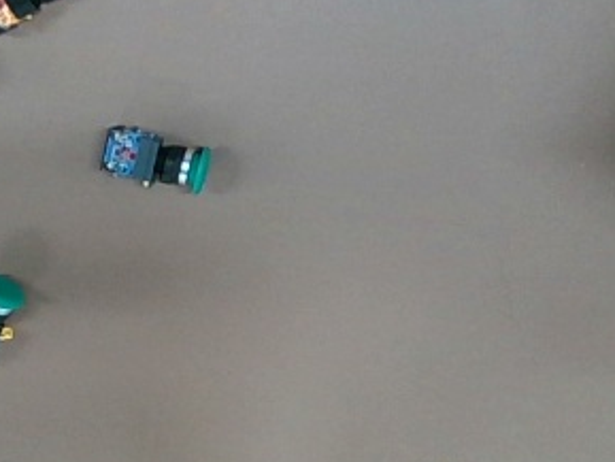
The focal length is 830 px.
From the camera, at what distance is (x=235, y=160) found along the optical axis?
0.640 meters

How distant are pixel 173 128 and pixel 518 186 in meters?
0.273

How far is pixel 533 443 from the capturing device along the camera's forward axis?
722 millimetres

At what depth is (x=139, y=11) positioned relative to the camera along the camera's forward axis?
60.3 cm

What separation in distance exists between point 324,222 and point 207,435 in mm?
210

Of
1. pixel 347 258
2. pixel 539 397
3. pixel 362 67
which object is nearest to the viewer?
pixel 362 67

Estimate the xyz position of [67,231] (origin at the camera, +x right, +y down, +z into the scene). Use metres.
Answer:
(-0.193, 0.000, 0.646)

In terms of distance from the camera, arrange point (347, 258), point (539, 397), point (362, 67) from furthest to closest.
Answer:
point (539, 397) → point (347, 258) → point (362, 67)

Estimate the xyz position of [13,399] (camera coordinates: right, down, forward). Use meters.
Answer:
(-0.248, 0.142, 0.684)

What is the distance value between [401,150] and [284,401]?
0.757ft

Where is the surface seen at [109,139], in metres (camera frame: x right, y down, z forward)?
(-0.149, -0.069, 0.604)

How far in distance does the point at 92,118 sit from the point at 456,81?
0.280 metres

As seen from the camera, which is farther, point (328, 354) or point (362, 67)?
point (328, 354)

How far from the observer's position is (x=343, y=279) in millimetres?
672

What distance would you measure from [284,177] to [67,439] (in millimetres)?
293

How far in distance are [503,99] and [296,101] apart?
0.158 meters

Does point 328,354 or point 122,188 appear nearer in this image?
point 122,188

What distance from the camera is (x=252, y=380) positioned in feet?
2.270

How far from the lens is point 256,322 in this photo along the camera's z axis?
0.678 metres

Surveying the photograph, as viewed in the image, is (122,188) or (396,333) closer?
(122,188)

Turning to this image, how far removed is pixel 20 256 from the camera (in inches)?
25.58

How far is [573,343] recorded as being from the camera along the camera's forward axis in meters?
0.699

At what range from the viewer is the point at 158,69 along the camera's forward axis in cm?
61.6
